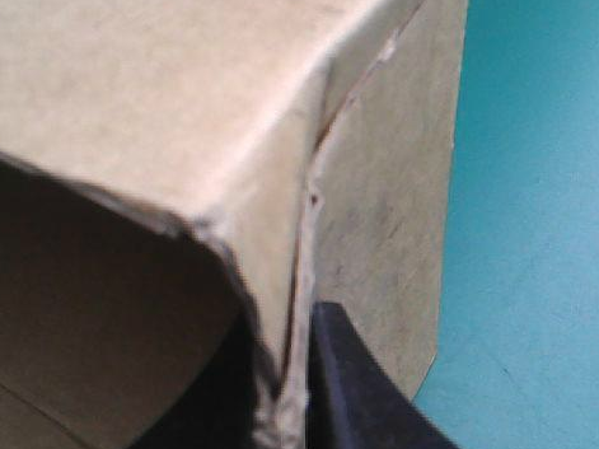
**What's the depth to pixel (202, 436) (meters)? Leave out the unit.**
0.076

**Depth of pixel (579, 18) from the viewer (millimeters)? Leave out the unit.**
354

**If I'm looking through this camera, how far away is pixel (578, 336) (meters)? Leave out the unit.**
0.250

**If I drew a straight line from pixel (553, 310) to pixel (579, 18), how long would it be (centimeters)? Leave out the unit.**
18.8

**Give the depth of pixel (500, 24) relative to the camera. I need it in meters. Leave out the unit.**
0.363

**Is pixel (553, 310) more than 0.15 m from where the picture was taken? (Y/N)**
Y.

